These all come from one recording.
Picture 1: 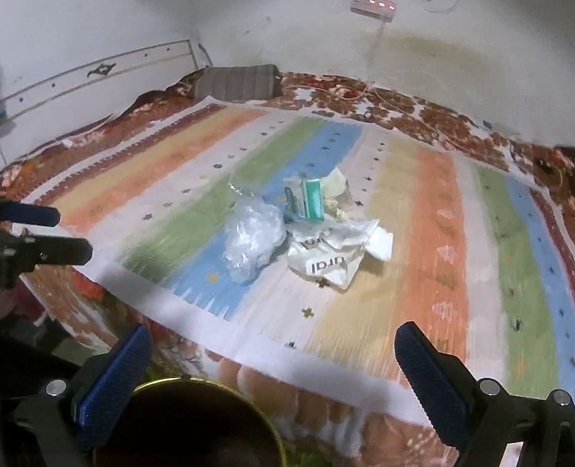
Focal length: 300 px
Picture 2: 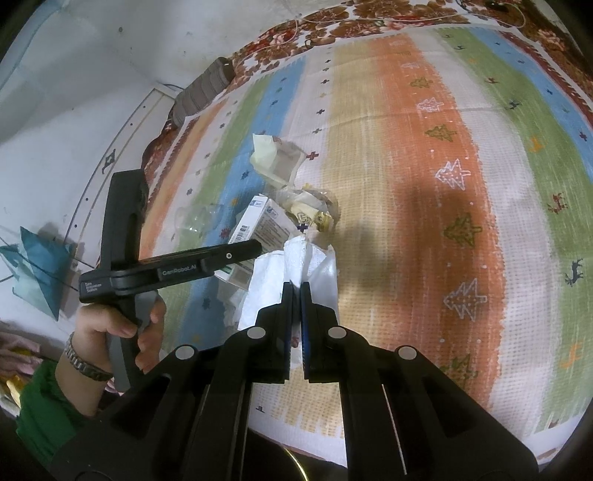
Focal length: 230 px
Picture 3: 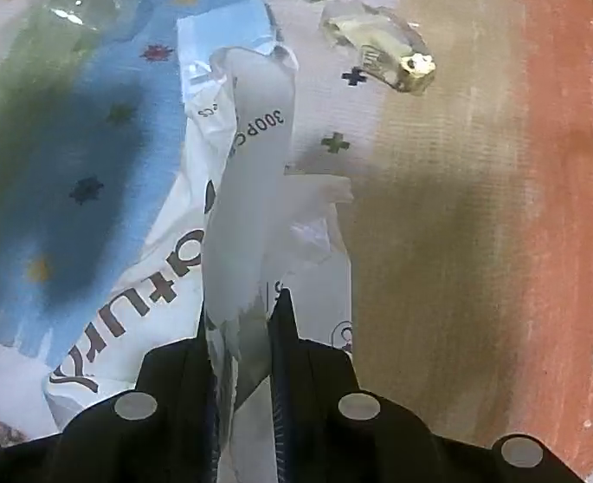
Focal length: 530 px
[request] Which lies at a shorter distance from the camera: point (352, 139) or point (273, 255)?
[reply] point (273, 255)
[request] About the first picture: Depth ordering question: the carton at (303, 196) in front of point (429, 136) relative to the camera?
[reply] yes
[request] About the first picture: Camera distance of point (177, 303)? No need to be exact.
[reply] 15 in
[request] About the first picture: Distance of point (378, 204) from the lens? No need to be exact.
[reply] 24 in
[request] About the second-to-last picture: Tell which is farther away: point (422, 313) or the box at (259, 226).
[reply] the box at (259, 226)
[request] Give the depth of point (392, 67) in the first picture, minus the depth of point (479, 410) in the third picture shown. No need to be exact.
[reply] 34 in
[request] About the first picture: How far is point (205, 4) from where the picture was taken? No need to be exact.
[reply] 49 in
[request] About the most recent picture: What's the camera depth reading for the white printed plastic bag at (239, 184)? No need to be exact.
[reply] 5 in
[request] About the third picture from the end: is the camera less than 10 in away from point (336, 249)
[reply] no
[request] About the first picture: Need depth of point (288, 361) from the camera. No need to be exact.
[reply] 13 in
